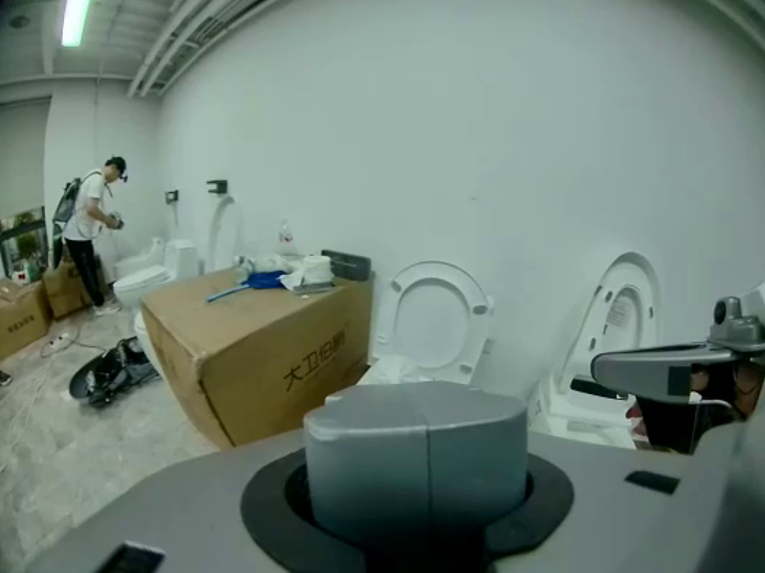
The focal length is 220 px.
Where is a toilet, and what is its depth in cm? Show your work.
Position in the image: (434, 314)
Edges: (378, 317), (484, 343)
Size in pixels = √((484 − 378)² + (343 − 317)²) = 109 px
True size ≈ 35.5 cm
Distance = focal length × true size / size in pixels = 220 × 35.5 / 109 = 71.7 cm
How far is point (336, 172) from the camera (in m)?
0.934
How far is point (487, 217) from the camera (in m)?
0.802
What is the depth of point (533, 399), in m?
0.841
